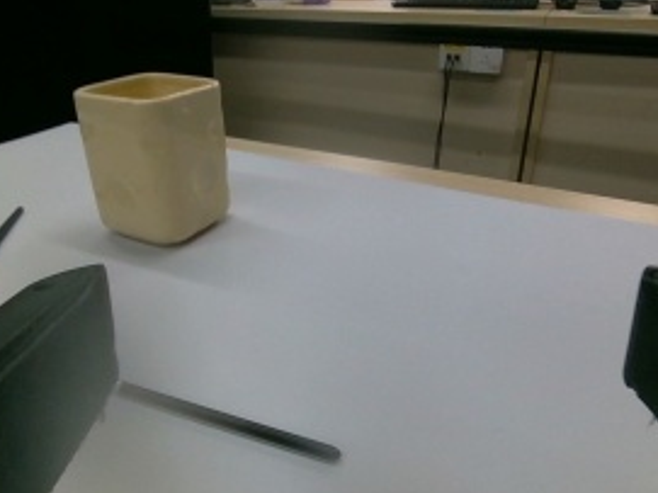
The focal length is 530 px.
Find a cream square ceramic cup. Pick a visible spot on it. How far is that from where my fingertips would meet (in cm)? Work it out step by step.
Where the fingertips would meet: pixel (363, 287), depth ≈ 11.2 cm
Cream square ceramic cup: pixel (149, 115), depth ≈ 34.1 cm
Forward = object depth − fingertip depth = 34.1 − 11.2 = 22.9 cm
Right of the fingertips ≈ -12.1 cm
Down from the fingertips ≈ -9.5 cm
Total distance = √(forward² + right² + down²) = √(22.9² + (-12.1)² + (-9.5)²) = 27.6 cm
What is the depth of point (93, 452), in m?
0.228
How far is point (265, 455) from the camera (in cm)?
22.6
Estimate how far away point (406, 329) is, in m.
0.302
